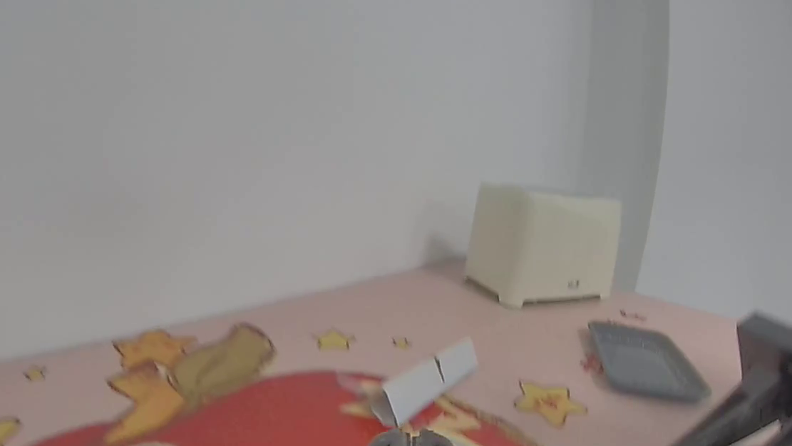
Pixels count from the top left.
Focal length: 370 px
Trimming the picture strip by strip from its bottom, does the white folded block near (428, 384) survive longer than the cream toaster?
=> no
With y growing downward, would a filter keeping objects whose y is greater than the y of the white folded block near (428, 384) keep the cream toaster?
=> no
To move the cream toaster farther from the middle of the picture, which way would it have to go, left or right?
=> right
